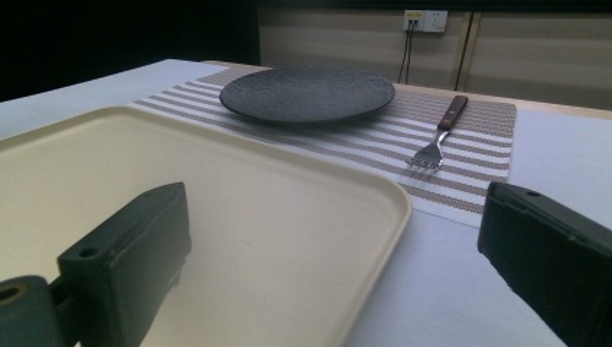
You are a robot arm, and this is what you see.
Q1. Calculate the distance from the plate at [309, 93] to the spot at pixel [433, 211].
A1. 24.9 centimetres

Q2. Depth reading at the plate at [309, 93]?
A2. 40.8 centimetres

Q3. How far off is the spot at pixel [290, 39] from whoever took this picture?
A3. 159.5 centimetres

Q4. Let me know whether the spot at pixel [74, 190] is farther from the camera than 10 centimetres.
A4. yes

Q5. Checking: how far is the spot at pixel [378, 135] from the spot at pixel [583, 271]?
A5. 25.8 centimetres

